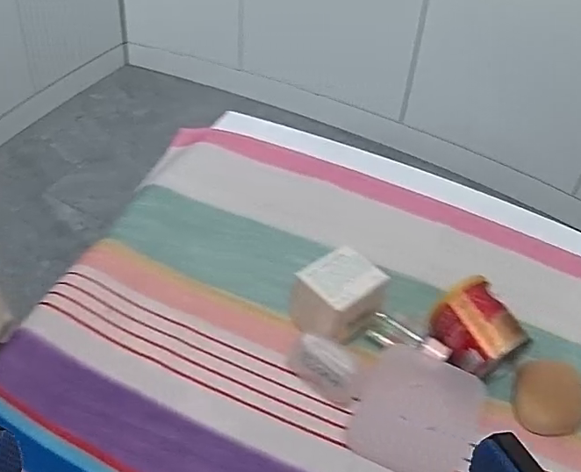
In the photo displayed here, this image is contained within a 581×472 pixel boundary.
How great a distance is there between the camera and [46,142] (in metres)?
1.32

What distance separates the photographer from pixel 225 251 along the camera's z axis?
454 millimetres

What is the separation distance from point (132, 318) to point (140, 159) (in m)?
0.96

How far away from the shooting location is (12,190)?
1174mm

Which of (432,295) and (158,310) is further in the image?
(432,295)

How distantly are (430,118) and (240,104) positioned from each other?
1.725 ft

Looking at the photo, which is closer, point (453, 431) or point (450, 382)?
point (453, 431)

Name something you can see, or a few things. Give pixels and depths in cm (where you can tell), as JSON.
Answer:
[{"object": "grey floor", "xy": [65, 146], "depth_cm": 130.8}, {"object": "small clear bottle", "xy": [327, 363]}, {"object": "red can", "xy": [476, 325], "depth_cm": 35.9}, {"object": "beige cube box", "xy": [338, 290], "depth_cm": 36.7}, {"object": "frosted pink block", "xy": [415, 413], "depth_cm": 33.2}, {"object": "striped cloth", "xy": [240, 453], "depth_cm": 32.8}]

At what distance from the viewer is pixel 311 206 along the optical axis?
19.90 inches

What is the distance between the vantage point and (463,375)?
352 millimetres

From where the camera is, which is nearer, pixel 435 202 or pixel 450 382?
pixel 450 382

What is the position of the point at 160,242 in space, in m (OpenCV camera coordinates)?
(-0.111, 0.005, 0.453)

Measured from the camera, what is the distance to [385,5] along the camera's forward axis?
45.52 inches

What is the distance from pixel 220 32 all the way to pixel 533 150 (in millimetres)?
873

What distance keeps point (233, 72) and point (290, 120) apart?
223mm

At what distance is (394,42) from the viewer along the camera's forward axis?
1.21 meters

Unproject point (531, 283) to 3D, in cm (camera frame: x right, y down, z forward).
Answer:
(22.2, 4.0, 46.2)

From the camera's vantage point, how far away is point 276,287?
0.43 meters
